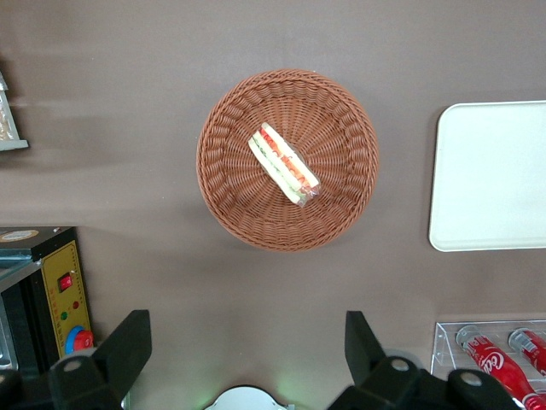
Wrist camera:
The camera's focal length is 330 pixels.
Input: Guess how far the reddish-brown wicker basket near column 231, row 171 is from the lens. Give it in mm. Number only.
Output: 579
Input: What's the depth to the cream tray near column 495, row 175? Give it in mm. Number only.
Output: 588
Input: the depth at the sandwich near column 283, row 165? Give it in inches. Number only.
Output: 19.4
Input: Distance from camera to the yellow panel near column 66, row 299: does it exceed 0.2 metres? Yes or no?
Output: Yes
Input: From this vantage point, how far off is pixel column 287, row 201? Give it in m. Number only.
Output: 0.588
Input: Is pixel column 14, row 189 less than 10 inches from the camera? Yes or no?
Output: No
